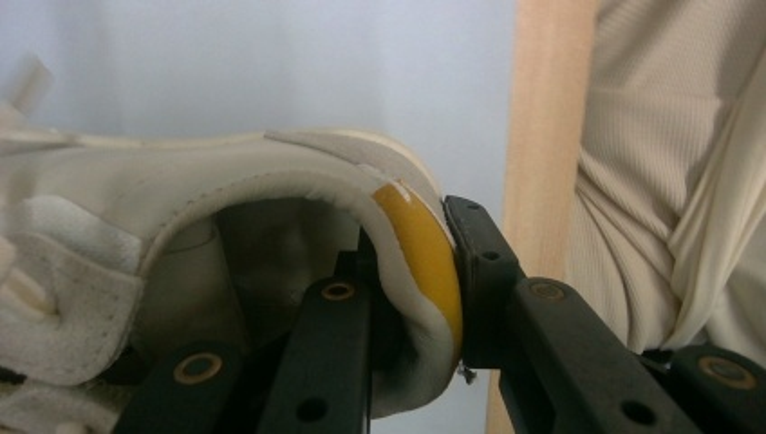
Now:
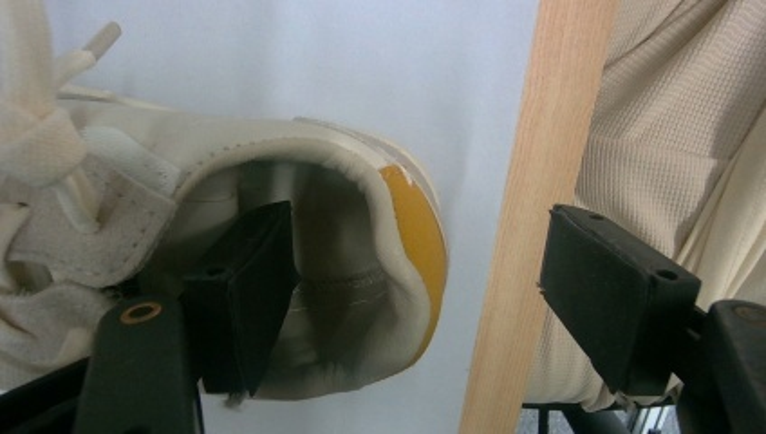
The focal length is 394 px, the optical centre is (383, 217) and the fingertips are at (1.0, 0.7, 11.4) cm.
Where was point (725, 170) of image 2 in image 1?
[732, 110]
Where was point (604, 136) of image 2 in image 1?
[608, 88]
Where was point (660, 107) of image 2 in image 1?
[661, 52]
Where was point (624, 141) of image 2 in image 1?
[627, 91]
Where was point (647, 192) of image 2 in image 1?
[653, 139]
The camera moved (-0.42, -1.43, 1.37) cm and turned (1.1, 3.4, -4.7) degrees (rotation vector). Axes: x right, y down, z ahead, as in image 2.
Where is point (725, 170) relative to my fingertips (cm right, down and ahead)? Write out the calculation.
Same point in image 1: (732, 110)
Lens distortion: small
Without the rotation = (732, 110) rotated by (-1.1, -3.4, 4.7) degrees = (698, 150)
Shift in x = 698 - 725 = -27 px
Pixels from centre = 698 - 383 = 315 px
Depth = (focal length × move right - pixels from centre × move ahead) / shift = (394 × (-0.42) - 315 × 1.37) / (-27) = (-165.48 - 431.55) / (-27) = -597.03 / (-27) = 22.1 cm
Right of the camera ≈ 19.4 cm
Down from the camera ≈ -2.6 cm
From the fingertips = (right, down, depth) - fingertips = (19.4, -2.6, 22.1) - (1.0, 0.7, 11.4) = (18.4, -3.3, 10.7) cm
Between the fingers? no
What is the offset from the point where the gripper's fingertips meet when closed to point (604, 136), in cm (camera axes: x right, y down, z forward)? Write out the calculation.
Same point in image 1: (608, 88)
Lens distortion: small
Without the rotation = (608, 88) rotated by (-1.1, -3.4, 4.7) degrees = (586, 117)
Shift in y = 117 - 136 = -19 px
Pixels from centre = 117 - 217 = -100 px
Depth = (focal length × move down - pixels from centre × move ahead) / shift = (394 × (-1.43) - (-100) × 1.37) / (-19) = (-563.42 - (-137)) / (-19) = -426.42 / (-19) = 22.4 cm
Right of the camera = (x - centre x) × depth / focal length = (604 - 383) × 22.4 / 394 = 12.6 cm
Down from the camera = (y - centre y) × depth / focal length = (136 - 217) × 22.4 / 394 = -4.6 cm
From the fingertips = (right, down, depth) - fingertips = (12.6, -4.6, 22.4) - (1.0, 0.7, 11.4) = (11.6, -5.3, 11.0) cm
Between the fingers? no
